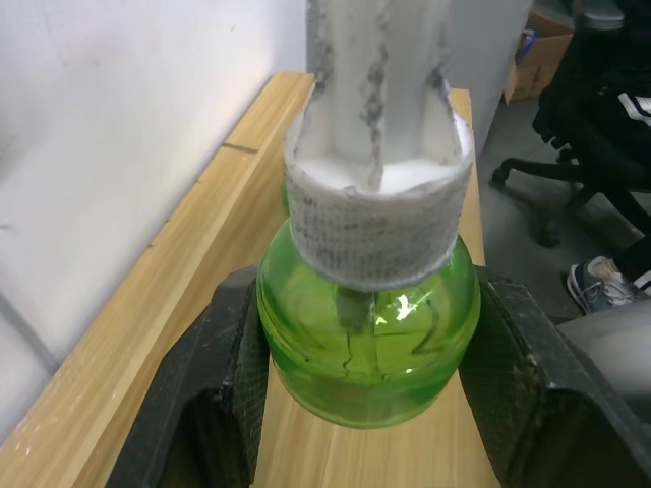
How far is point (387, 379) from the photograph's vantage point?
0.215ft

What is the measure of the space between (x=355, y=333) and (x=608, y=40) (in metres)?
1.123

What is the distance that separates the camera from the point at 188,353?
0.063 meters

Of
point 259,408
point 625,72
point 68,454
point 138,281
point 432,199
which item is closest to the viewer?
point 432,199

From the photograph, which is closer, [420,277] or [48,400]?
[420,277]

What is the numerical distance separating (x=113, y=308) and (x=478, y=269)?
0.307m

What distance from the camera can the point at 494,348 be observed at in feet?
0.225

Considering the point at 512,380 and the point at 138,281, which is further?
the point at 138,281

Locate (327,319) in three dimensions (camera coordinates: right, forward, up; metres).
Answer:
(0.000, 0.064, -0.012)

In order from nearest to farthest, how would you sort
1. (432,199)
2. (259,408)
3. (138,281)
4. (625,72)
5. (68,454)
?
(432,199) < (259,408) < (68,454) < (138,281) < (625,72)

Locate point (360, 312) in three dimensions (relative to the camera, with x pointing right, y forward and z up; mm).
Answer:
(5, 63, -11)

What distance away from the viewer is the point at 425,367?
0.067m

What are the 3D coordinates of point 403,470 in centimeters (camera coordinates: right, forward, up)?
(4.4, 23.0, -13.1)

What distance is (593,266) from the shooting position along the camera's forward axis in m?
1.002

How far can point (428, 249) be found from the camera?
0.056 m

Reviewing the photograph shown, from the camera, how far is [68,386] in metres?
0.266

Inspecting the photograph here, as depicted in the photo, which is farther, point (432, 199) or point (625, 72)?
point (625, 72)

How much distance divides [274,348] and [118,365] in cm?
25.3

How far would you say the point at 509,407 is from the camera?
0.064 meters

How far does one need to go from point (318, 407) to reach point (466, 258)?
0.039 meters

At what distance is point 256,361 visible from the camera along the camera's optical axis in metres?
0.071

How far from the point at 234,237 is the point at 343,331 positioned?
0.312 metres

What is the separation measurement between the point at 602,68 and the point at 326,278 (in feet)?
3.719
